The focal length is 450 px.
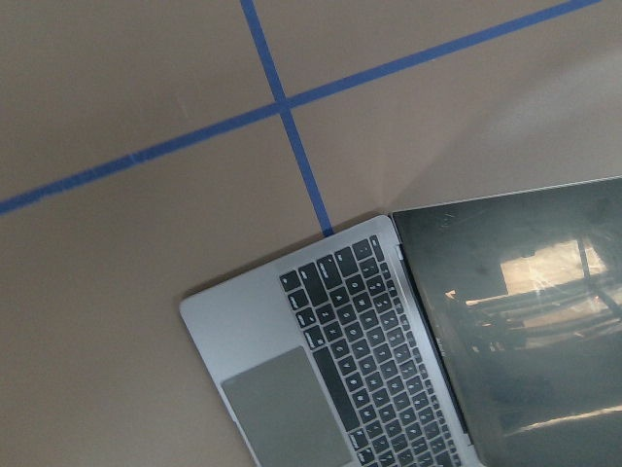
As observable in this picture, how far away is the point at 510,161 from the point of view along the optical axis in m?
0.45

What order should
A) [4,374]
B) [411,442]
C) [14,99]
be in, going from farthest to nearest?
[411,442]
[4,374]
[14,99]

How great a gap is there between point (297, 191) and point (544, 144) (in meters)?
0.26

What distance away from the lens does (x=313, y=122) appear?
410 mm

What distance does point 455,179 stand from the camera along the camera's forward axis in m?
0.44

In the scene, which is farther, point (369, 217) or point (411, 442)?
point (411, 442)

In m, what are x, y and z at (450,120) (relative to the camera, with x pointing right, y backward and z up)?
(0.134, -0.432, 0.110)

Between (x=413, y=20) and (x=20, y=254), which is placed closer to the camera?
(x=20, y=254)

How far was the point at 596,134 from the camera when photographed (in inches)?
18.16

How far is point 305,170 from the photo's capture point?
0.42 m

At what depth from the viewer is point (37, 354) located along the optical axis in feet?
1.31

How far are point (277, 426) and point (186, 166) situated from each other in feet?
0.86

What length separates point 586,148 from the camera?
1.514 feet

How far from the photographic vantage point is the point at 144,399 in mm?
421

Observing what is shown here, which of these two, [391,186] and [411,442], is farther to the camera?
[411,442]

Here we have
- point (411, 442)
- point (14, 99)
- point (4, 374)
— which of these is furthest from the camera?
point (411, 442)

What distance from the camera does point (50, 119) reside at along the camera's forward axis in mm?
373

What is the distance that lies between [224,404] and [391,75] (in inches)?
13.67

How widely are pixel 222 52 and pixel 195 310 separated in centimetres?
22.9

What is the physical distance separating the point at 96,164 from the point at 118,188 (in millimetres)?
26

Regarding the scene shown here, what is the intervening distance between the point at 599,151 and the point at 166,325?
465 mm

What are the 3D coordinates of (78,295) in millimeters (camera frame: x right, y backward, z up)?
(-205, -397, -53)

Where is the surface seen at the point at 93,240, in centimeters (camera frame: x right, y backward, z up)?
(-18.9, -39.3, -0.5)
